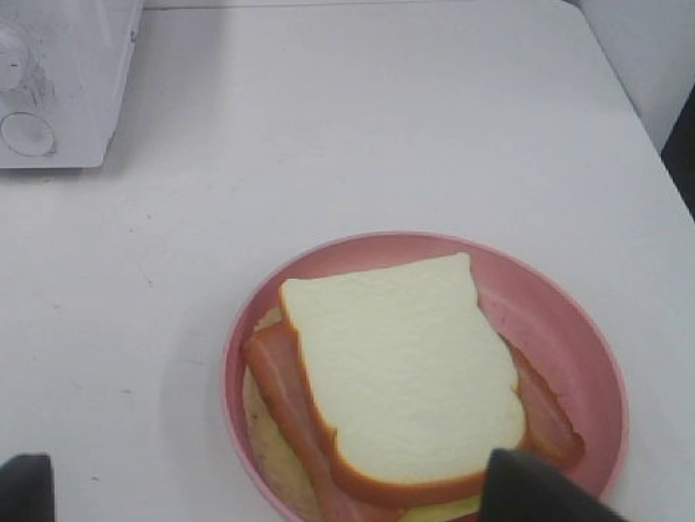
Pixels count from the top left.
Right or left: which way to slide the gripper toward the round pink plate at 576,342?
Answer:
right
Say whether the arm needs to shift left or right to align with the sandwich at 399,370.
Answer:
right
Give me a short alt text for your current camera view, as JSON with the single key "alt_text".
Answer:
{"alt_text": "A slice of bread and strips of bacon on a round plate, seen from above on a tabletop."}
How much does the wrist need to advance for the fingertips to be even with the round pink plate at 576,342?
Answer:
27.4 cm
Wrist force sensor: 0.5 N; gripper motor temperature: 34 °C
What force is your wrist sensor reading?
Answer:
My wrist force sensor reads 0.5 N.
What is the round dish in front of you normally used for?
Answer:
Serving or holding food
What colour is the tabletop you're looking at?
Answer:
The tabletop is white.
